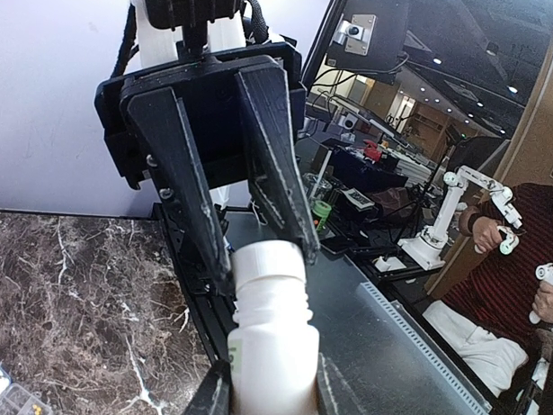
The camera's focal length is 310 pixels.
Prompt: Quick one: point 15,148 or point 420,215, which is farther out from the camera?
Response: The more distant is point 420,215.

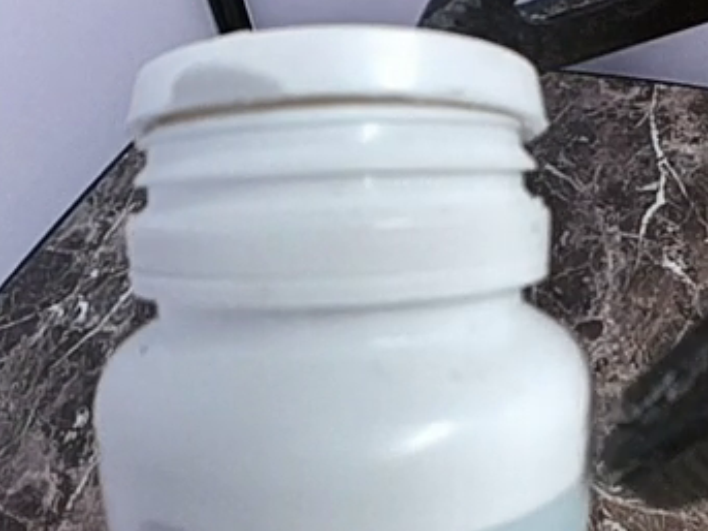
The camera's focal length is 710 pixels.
Prompt: Quick one: point 422,344 or point 159,25, which is farther out from the camera?
Response: The more distant is point 159,25.

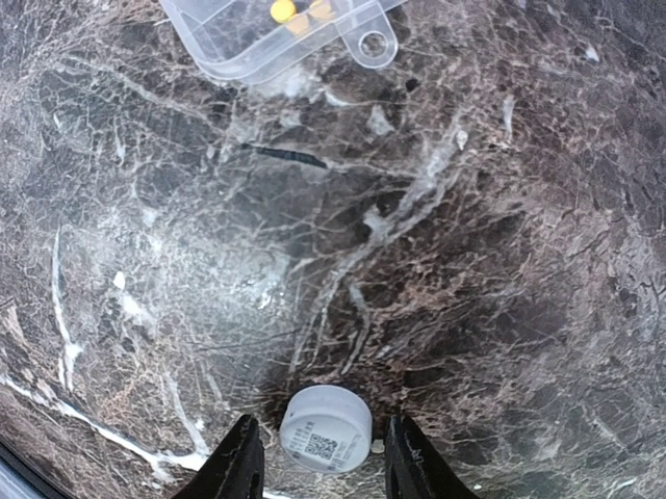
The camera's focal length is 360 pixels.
Prompt: Quick one: point 52,395 or point 179,78, which is farther out from the camera?
Response: The more distant is point 52,395.

